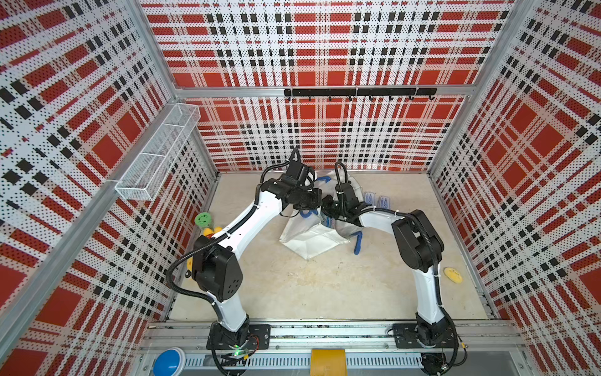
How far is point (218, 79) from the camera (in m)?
0.889
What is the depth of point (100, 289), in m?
0.608
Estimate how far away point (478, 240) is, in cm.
93.3
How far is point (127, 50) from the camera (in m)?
0.708
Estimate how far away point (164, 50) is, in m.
0.810
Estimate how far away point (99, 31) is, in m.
0.614
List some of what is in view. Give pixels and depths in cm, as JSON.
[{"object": "green round toy", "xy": [203, 219], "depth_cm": 99.5}, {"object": "blue round button", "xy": [173, 357], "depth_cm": 70.2}, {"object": "white wire mesh basket", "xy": [141, 180], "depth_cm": 69.5}, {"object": "black hook rail", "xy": [329, 92], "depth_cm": 88.5}]
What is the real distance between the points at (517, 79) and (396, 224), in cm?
66.5
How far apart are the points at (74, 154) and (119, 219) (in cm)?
20.9
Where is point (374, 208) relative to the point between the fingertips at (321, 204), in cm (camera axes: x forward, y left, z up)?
-13.7, -15.5, -0.7
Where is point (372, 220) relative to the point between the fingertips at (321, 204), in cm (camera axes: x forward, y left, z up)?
-14.2, -15.0, -4.3
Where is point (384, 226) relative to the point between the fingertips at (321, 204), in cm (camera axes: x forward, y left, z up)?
-18.8, -17.2, -5.3
